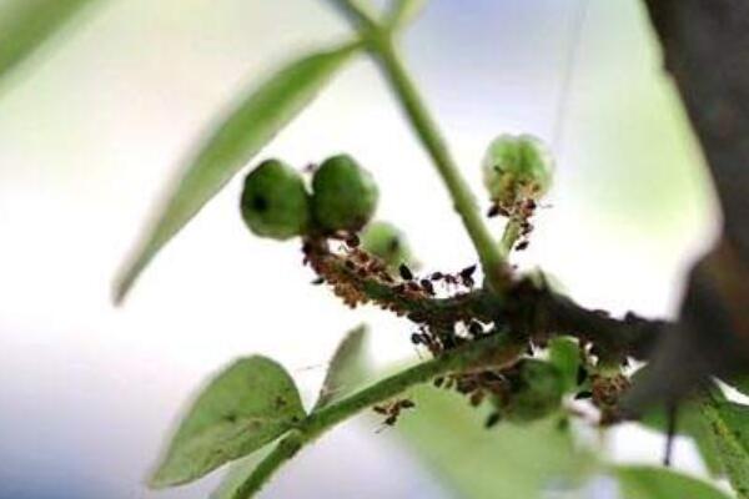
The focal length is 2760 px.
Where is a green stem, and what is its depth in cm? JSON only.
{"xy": [441, 162], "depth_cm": 17.0}
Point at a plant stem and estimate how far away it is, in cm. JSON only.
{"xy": [380, 393], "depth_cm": 17.0}
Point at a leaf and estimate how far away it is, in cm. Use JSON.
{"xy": [235, 147], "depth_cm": 17.1}
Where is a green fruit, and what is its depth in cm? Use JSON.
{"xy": [275, 201], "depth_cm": 17.6}
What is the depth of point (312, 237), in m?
0.180
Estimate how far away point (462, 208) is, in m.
0.169
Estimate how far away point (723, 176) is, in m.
0.129
